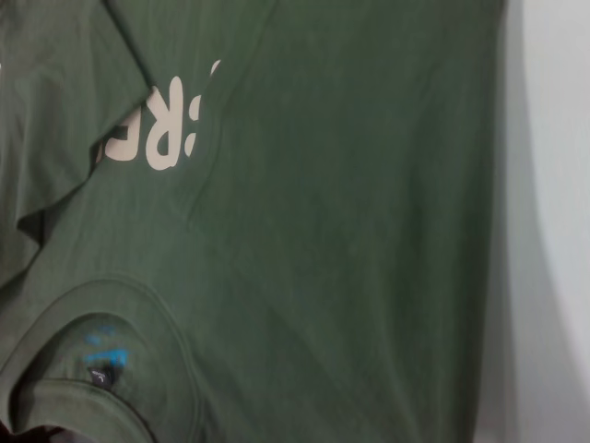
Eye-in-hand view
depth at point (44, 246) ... 16.5 inches
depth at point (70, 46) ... 15.2 inches
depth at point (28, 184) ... 15.7 inches
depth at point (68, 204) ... 15.7 inches
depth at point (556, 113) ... 7.2 inches
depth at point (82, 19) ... 14.9 inches
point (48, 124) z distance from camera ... 15.5 inches
